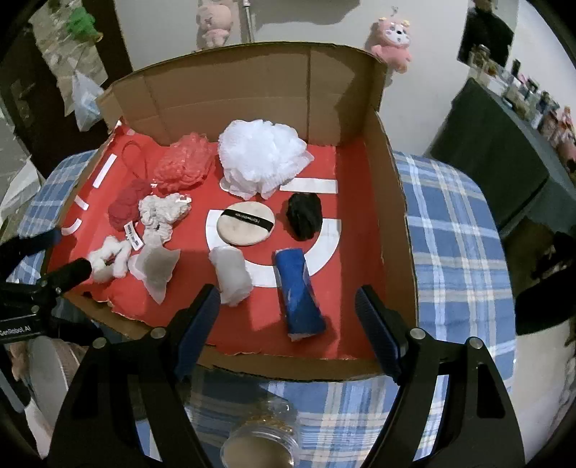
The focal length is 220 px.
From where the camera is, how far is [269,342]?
0.160 meters

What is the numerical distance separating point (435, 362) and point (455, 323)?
0.524ft

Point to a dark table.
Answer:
(504,143)

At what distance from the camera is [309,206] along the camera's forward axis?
0.617 ft

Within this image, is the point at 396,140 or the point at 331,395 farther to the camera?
the point at 396,140

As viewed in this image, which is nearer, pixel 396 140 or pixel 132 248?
pixel 132 248

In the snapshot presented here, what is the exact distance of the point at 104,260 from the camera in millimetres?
188

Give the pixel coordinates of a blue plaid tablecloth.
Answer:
(450, 234)

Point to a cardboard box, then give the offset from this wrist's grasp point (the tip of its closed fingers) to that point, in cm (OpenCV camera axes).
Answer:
(230, 86), offset (-6.6, -20.4, 8.6)

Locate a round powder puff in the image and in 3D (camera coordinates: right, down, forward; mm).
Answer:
[247, 223], at (-36, -6, 202)

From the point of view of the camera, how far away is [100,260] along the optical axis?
0.181 metres

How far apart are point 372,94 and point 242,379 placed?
299 millimetres

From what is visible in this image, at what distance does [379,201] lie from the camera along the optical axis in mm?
185

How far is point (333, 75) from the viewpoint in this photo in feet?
0.631

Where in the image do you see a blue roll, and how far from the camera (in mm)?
[298, 295], 166 mm

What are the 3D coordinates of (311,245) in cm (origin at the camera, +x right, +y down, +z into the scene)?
(2.4, 1.5, 20.6)

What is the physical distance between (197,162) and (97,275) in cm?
17.0

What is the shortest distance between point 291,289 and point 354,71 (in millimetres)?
225

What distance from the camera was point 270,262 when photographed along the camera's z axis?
0.198 metres

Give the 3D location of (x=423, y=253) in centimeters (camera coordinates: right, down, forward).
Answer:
(14.0, 2.5, 19.6)

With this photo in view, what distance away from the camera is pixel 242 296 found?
16.6 cm

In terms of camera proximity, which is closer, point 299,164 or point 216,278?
point 216,278

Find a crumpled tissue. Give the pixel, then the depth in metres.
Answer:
[156, 266], 0.175 metres
